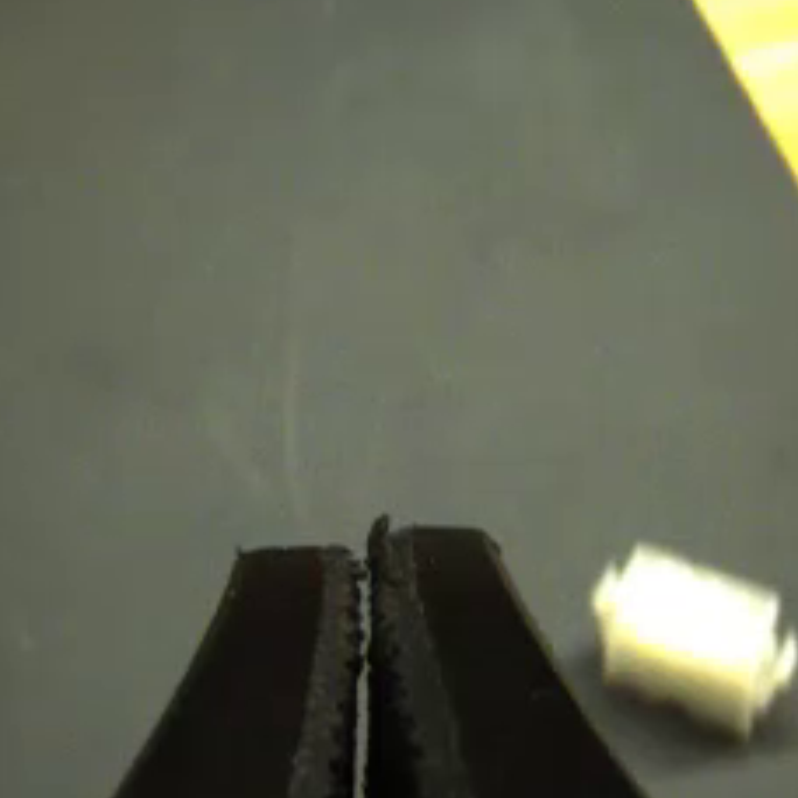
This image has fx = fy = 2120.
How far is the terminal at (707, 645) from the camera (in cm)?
27.9
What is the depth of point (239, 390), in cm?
32.7
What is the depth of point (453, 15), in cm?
38.1
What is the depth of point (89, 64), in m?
0.384
